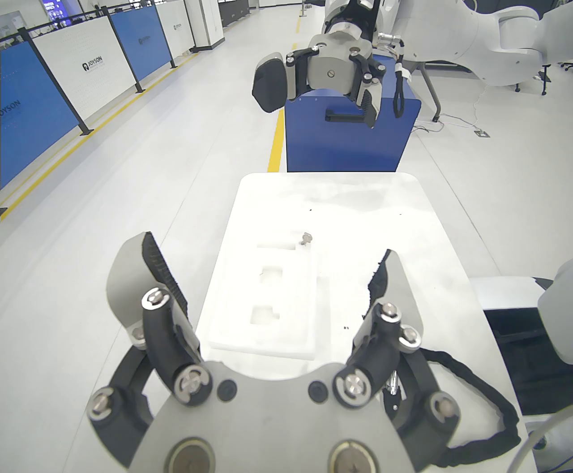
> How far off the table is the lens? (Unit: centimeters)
44.9
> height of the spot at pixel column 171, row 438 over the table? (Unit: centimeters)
38.1
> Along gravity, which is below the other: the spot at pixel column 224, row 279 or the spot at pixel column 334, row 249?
spot at pixel column 334, row 249
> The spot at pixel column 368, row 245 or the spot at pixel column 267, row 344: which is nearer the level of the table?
spot at pixel column 368, row 245
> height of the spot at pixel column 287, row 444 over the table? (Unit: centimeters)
37.9
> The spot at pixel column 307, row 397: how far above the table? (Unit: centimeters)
37.6
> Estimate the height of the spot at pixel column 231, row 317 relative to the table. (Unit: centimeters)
3.1
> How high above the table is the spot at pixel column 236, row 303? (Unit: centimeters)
2.9
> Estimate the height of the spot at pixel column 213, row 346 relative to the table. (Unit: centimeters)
3.2
